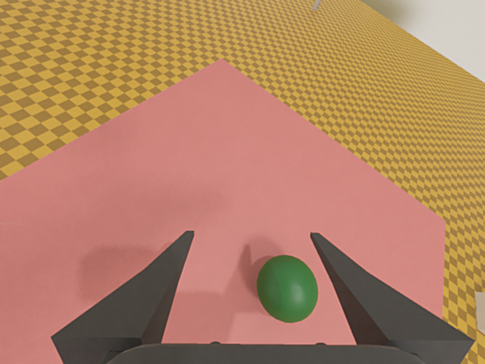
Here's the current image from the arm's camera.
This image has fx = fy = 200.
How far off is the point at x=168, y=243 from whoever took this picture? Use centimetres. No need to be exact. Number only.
24

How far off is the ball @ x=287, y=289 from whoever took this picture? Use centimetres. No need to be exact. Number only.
19

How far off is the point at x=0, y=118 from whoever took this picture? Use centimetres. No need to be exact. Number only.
88

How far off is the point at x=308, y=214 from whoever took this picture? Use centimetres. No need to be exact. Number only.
31

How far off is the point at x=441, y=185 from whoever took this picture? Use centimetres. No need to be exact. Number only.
155

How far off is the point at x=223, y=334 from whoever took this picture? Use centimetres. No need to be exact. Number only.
21

